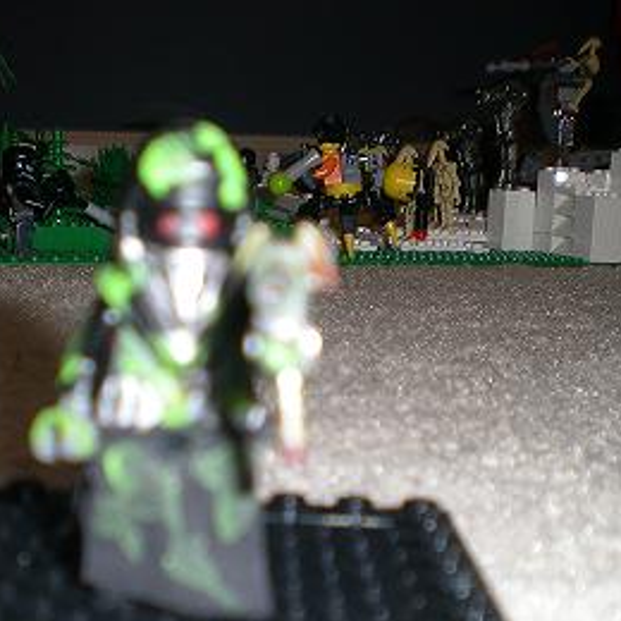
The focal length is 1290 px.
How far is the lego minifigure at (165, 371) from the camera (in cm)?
12.7
